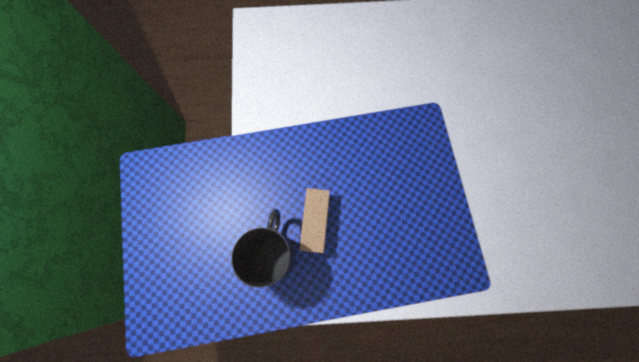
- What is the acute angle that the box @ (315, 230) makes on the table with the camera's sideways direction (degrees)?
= 84
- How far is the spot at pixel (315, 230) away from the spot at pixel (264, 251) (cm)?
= 11
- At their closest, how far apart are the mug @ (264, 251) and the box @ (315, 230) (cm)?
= 1
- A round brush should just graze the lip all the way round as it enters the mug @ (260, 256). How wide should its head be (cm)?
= 9
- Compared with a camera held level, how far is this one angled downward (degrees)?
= 77
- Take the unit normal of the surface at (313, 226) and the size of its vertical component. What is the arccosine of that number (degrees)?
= 0
